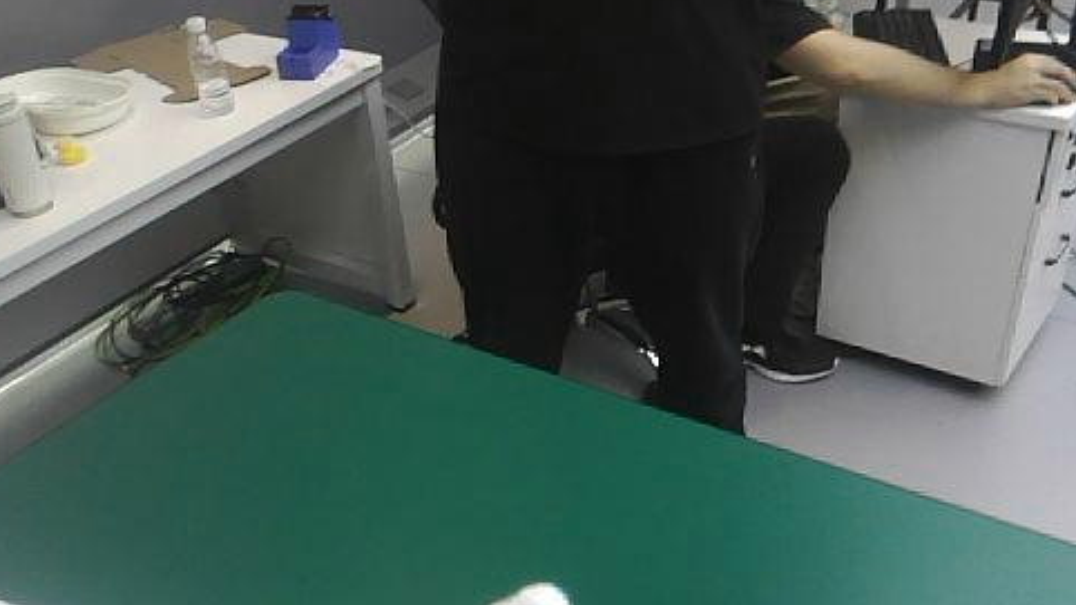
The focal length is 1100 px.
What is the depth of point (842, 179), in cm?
209.8
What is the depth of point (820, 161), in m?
2.057
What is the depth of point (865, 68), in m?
1.840
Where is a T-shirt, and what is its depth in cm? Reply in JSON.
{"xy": [606, 41], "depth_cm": 124.1}
